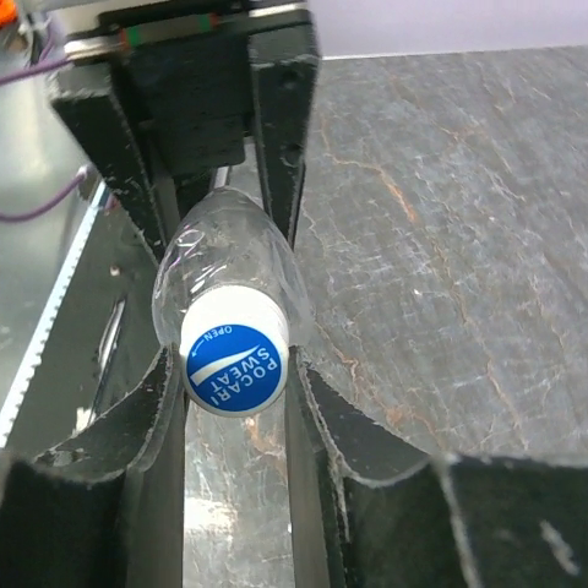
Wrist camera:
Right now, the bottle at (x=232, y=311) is 0.7 inches from the gripper tips.
